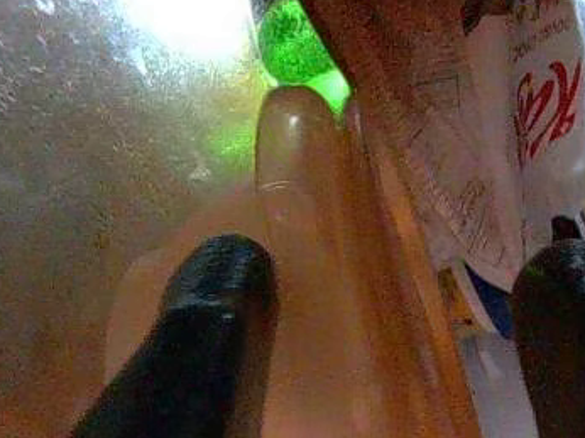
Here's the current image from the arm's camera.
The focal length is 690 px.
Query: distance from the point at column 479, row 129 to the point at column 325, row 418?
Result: roughly 0.176 m
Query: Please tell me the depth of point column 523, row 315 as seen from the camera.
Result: roughly 0.094 m
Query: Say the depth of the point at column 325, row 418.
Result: roughly 0.108 m
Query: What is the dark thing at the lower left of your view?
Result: It is one of your black gripper fingers.
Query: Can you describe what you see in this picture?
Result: Your two dark gripper fingers are close to a blurry brownish-orange surface, with a bright green glow at the top, a shiny greyish surface on the left, and white material with red lettering on the right.
